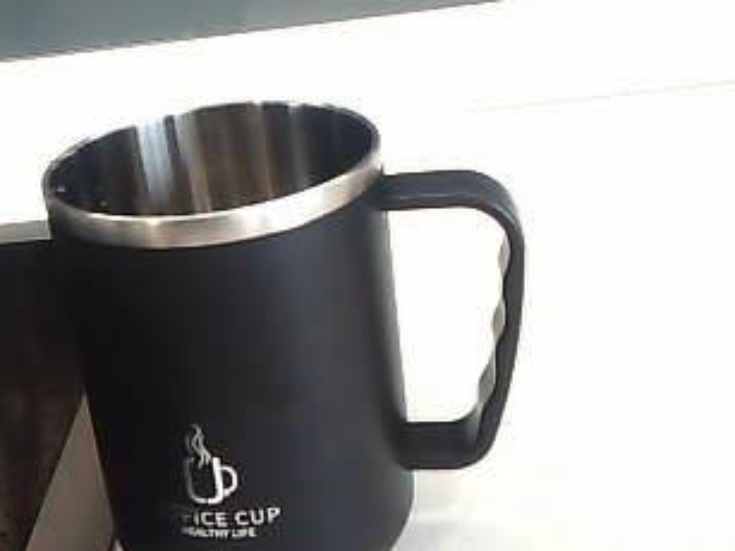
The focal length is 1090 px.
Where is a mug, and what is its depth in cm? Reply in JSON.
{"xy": [221, 233], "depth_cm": 23.0}
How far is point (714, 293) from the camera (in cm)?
38.8
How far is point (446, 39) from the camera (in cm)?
58.7
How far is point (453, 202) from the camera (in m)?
0.255
